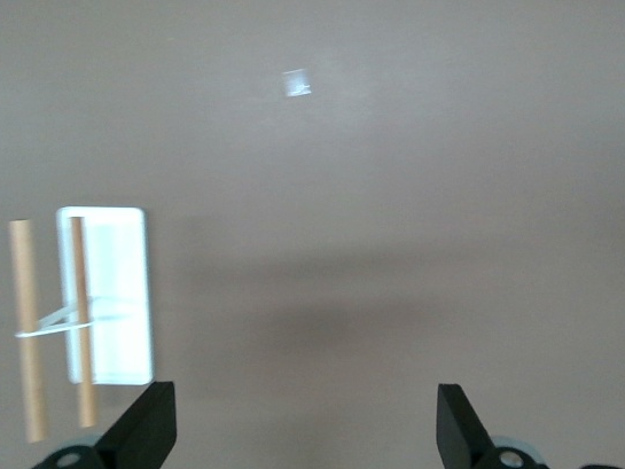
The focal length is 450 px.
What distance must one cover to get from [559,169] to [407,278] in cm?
23.4

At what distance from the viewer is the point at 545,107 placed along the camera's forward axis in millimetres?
526

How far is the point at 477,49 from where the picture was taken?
0.52 m

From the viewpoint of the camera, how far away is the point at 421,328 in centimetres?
58.0

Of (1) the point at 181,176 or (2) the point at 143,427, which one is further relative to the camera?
(1) the point at 181,176

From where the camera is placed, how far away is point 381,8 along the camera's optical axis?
20.51 inches

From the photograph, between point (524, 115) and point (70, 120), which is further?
point (70, 120)

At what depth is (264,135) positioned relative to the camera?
553 millimetres

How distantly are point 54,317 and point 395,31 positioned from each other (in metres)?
0.52

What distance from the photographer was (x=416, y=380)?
592 millimetres

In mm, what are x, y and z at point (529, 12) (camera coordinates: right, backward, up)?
(260, -510, 267)

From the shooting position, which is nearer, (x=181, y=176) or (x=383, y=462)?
(x=181, y=176)

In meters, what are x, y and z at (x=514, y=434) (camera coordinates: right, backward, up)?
(0.277, -0.596, -0.274)

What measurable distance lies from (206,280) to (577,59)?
53.8cm

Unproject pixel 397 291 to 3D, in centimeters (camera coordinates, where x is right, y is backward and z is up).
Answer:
(11.1, -57.4, -7.4)

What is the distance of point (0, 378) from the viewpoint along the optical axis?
0.63m

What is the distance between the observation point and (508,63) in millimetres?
521

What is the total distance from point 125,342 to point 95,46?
0.38 m

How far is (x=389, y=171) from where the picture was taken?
0.55 meters

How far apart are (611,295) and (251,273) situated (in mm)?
471

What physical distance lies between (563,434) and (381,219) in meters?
0.39

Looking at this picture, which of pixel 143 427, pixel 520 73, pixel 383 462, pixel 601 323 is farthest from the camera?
pixel 383 462

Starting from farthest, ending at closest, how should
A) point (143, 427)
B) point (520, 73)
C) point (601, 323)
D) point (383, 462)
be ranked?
point (383, 462) > point (601, 323) > point (520, 73) > point (143, 427)
